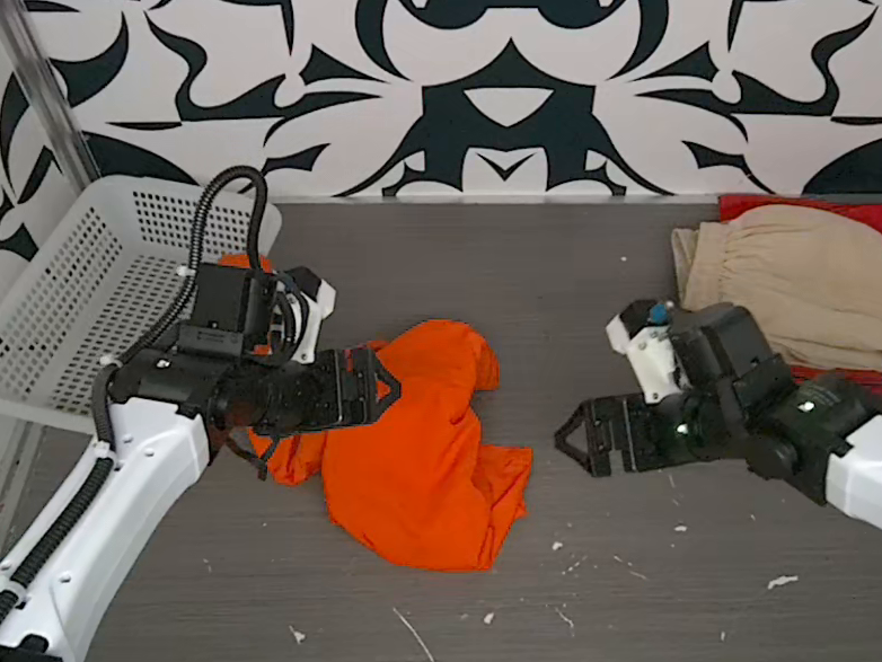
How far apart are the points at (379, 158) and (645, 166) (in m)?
0.390
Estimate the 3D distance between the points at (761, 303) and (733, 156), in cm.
30.0
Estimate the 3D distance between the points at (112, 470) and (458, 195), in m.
0.840
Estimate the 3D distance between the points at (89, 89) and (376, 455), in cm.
63.6
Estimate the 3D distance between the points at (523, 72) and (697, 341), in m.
0.586
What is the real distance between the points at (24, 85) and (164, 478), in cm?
77.2
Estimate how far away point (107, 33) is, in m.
1.066
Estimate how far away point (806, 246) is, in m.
1.085
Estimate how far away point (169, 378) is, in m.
0.578
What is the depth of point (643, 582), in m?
0.893
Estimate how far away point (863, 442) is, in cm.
55.9
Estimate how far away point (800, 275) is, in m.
1.062
